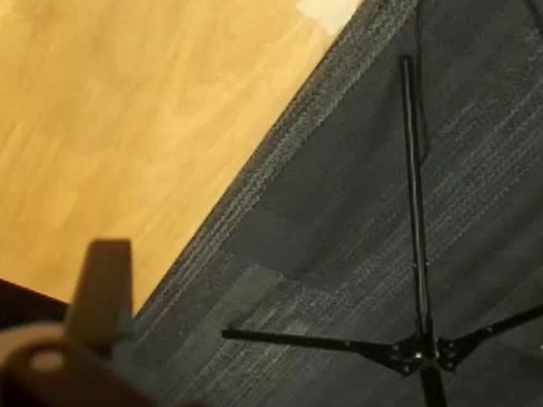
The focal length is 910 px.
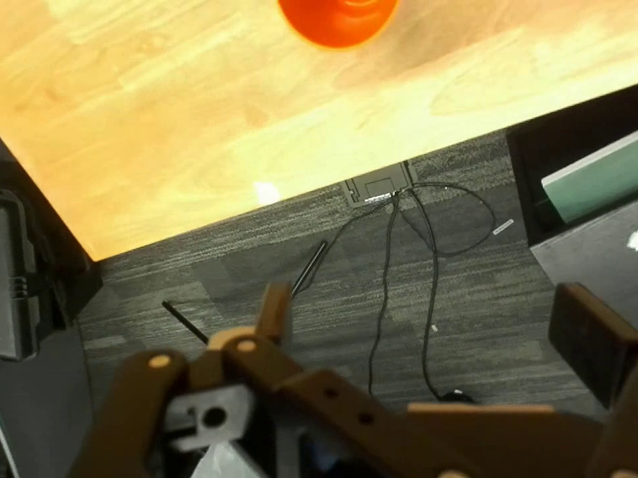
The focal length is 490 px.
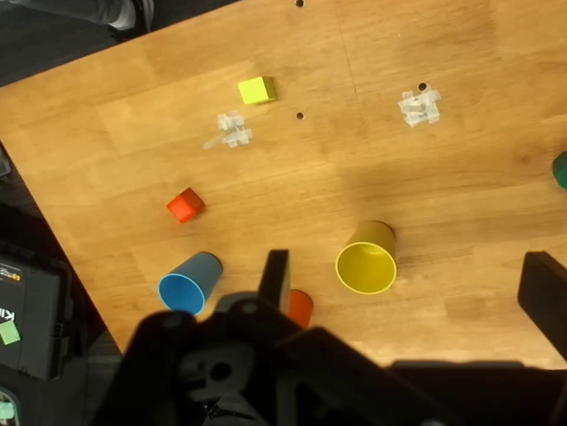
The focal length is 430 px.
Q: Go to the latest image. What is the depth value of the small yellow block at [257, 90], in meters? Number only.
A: 0.54
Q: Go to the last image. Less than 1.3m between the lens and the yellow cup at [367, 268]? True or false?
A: true
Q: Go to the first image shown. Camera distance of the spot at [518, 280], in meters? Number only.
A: 1.62
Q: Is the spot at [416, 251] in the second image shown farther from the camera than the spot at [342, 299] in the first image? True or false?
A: false
